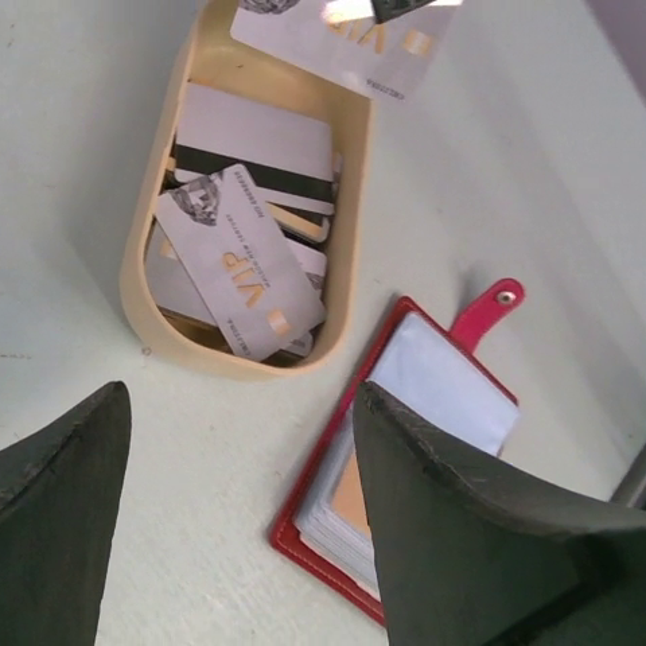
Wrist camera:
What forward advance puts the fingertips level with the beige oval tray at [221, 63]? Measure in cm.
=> approx. 22.7 centimetres
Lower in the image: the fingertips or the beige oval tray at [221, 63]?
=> the fingertips
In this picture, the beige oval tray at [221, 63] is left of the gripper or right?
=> left
